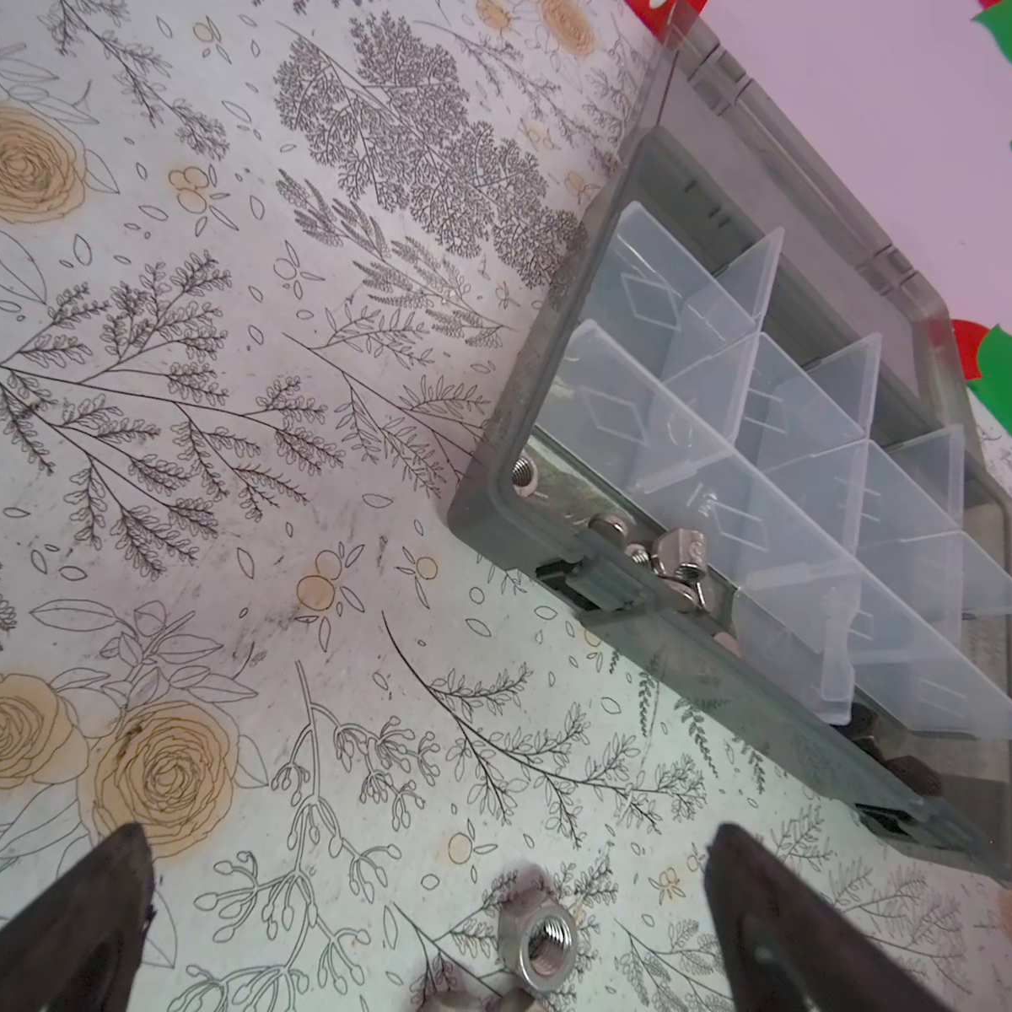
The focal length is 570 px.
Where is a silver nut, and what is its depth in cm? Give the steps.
Location: (536, 936)
Endpoints: (508, 969), (567, 912)
Size in pixels = √((567 - 508)² + (969 - 912)²) = 82 px
Physical size ≈ 2.6 cm
Distance from the camera = focal length × physical size / size in pixels = 570 × 2.6 / 82 = 18.1 cm
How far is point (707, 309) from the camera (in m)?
0.24
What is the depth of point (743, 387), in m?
0.22
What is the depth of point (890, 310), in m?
0.42
